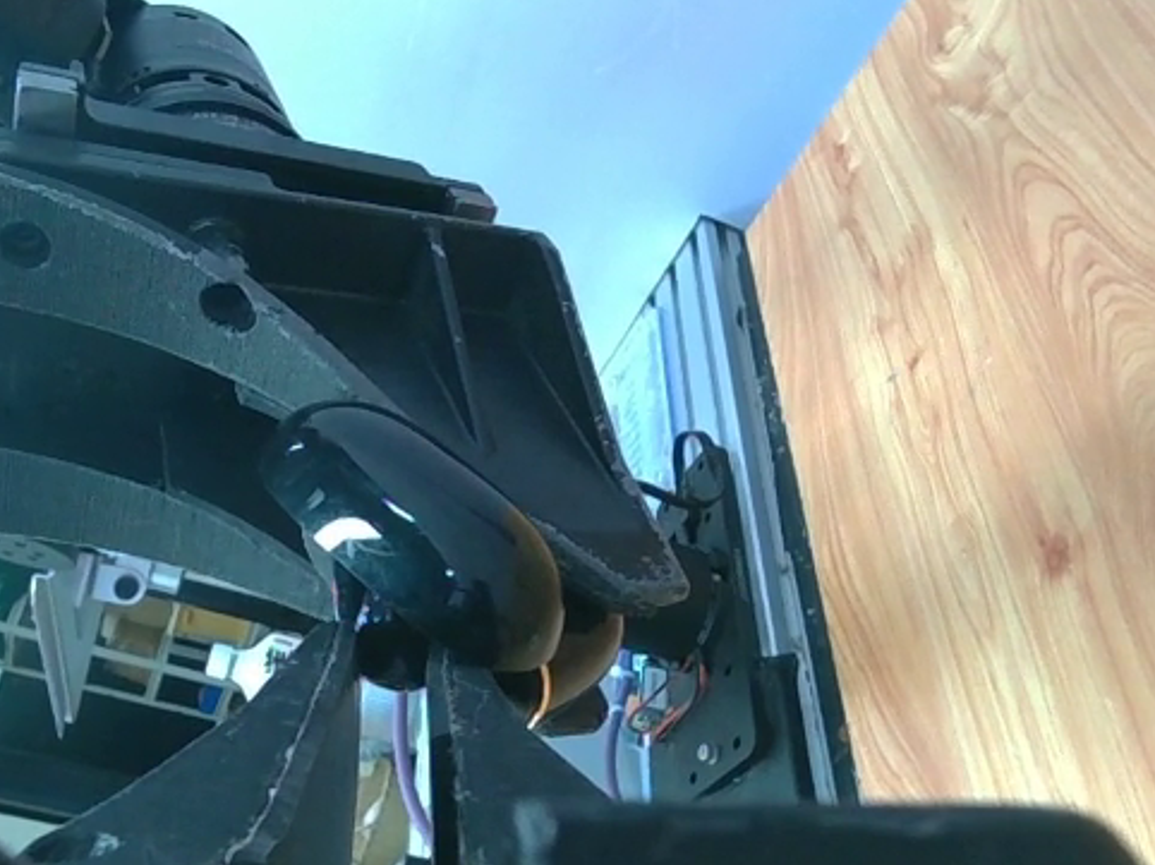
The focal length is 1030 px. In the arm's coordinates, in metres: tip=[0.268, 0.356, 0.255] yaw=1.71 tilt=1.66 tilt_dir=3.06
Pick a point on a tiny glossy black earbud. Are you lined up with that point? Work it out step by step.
Tiny glossy black earbud: at (398, 511)
Where the gripper would land if it went straight down: (575, 700)
Error right in the image ≈ 0.024 m, after correcting for the viewing angle (in raw pixels, the point is left of the landing spot)
Error up in the image ≈ -0.002 m
Image right, in the arm's axes = (cos(yaw), sin(yaw)) = (cos(1.71), sin(1.71)) = (-0.139, 0.990)
Image up, in the arm's axes = (-sin(yaw), cos(yaw)) = (-0.990, -0.139)
Move = error right × image right + error up × image up = 0.024 × (-0.139, 0.990) + (-0.002) × (-0.990, -0.139) = (-0.001, 0.024) m
New position = tip + move = (0.268, 0.356) + (-0.001, 0.024) = (0.267, 0.380) m
Length of the move = √((-0.001)² + 0.024²) = 0.024 m
Lined up (within 0.02 m)? 0.024 ≥ 0.02, so no
